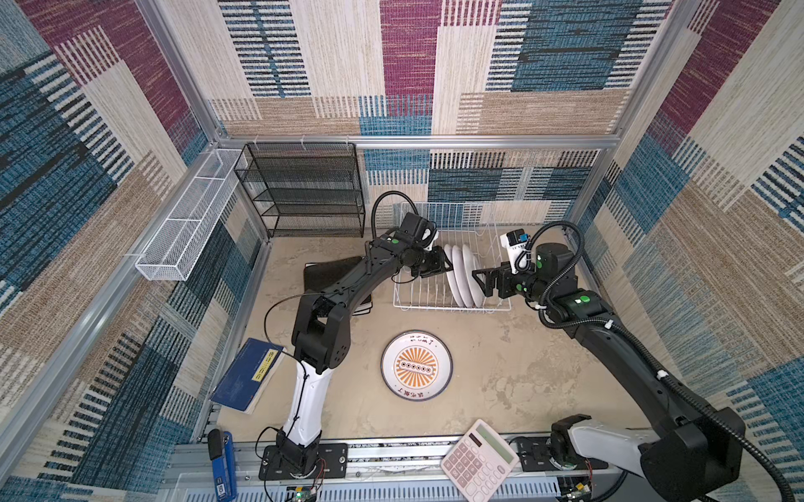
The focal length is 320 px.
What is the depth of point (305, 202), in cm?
115.3
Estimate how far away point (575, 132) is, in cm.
96.8
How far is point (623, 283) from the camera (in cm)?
97.7
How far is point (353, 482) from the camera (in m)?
0.728
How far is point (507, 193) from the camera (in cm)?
115.2
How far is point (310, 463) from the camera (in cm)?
67.2
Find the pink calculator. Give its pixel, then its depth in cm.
(483, 466), 72.1 cm
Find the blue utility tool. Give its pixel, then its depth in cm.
(223, 468), 71.3 cm
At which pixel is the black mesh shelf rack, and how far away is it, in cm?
(297, 189), 111.2 cm
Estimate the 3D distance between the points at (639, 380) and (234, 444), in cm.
88.5
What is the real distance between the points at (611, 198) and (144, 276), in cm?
126.7
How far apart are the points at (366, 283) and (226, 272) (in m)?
0.637
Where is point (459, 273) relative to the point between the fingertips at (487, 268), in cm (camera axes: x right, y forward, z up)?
-5.3, 10.2, -1.6
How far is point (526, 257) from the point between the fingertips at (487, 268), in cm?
12.7
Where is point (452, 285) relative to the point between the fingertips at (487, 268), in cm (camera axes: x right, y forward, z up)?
-7.3, 9.4, -5.0
